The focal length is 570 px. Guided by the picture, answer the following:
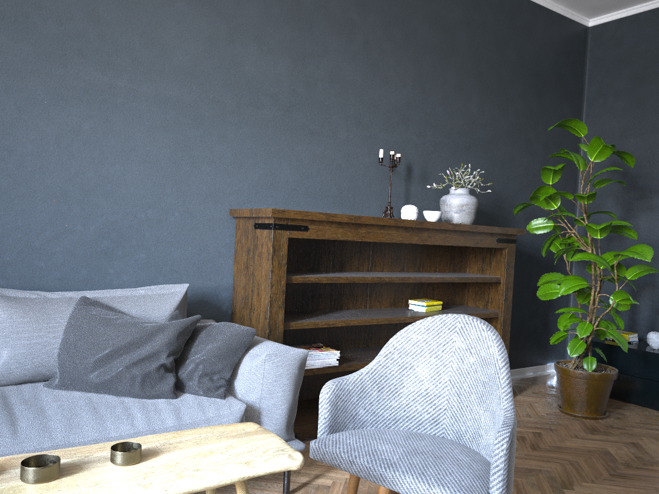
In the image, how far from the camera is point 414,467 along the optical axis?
162cm

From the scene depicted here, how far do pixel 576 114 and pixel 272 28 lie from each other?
2940 mm

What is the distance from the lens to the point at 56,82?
253 centimetres

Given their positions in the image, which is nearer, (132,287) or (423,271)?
(132,287)

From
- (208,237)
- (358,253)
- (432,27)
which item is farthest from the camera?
(432,27)

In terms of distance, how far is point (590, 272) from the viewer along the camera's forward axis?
3.88m

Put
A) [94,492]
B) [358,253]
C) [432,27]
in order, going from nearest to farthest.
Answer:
[94,492] → [358,253] → [432,27]

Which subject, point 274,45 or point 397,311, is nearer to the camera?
point 274,45

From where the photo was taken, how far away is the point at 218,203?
3.00 m

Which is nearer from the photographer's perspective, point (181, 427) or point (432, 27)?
point (181, 427)

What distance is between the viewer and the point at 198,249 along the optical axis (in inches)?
116

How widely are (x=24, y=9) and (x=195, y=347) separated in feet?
5.33

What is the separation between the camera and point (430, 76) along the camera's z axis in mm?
3824

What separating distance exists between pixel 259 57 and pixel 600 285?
255 centimetres

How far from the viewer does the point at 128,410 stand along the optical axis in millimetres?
2000

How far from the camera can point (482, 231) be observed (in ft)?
11.5

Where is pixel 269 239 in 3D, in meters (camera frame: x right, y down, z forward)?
(-0.29, -0.08, 2.74)

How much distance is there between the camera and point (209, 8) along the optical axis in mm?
2911

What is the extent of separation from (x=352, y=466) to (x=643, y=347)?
126 inches

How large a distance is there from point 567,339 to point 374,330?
2221 millimetres

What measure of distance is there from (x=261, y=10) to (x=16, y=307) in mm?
1954

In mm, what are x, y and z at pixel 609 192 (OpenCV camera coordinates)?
(2288, -525, 4670)

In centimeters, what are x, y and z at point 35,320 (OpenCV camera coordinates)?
(-113, 24, 218)
